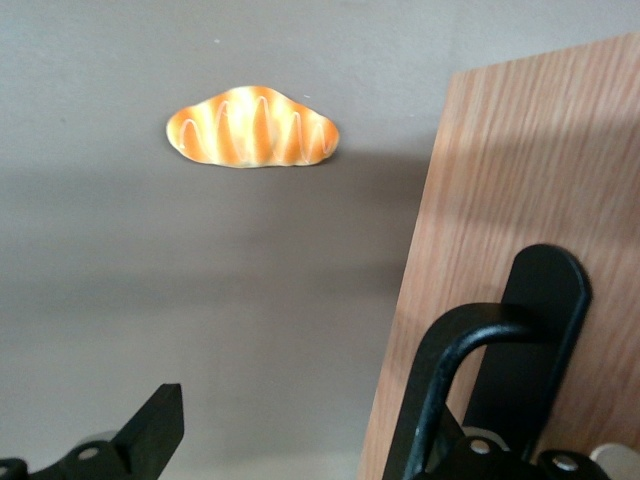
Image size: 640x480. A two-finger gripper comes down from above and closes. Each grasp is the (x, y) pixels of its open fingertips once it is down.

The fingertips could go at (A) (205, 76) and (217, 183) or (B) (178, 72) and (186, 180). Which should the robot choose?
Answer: A

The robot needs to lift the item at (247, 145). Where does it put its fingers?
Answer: [[252, 73], [258, 178]]

